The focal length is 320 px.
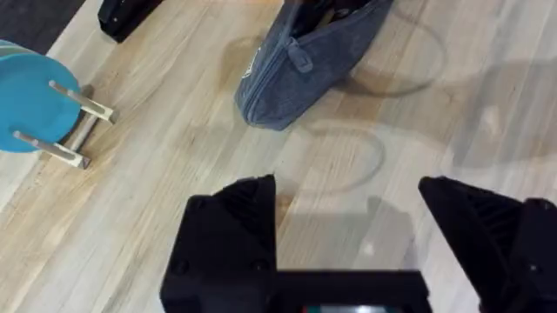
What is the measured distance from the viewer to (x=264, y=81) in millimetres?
332

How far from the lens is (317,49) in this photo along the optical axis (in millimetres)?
332

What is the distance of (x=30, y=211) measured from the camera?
15.64 inches

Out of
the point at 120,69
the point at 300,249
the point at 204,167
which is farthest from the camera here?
the point at 120,69

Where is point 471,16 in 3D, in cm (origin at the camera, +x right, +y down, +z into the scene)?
(25.8, -18.9, 41.9)

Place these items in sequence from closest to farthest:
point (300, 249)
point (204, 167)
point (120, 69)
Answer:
1. point (300, 249)
2. point (204, 167)
3. point (120, 69)

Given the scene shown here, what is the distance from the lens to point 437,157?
14.81 inches

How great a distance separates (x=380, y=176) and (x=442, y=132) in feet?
0.31

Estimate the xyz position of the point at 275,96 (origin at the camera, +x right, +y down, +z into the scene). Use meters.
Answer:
(-0.001, -0.069, 0.350)

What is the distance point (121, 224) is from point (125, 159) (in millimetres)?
82

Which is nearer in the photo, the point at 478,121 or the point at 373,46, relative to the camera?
the point at 478,121

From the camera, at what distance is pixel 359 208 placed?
0.37 m

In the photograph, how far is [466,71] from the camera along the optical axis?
15.77 inches

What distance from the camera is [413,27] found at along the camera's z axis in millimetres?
422

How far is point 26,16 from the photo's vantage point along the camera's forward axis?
1.57 meters

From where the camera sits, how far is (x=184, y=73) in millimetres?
430

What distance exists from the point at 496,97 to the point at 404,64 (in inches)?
4.60

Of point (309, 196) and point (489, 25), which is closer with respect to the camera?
point (309, 196)

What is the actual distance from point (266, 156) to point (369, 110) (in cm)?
14.0

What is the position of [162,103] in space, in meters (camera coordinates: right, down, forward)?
(-0.151, -0.075, 0.421)

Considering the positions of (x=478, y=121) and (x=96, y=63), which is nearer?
(x=478, y=121)

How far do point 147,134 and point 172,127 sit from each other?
1.34 inches

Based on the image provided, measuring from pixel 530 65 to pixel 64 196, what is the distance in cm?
60.7
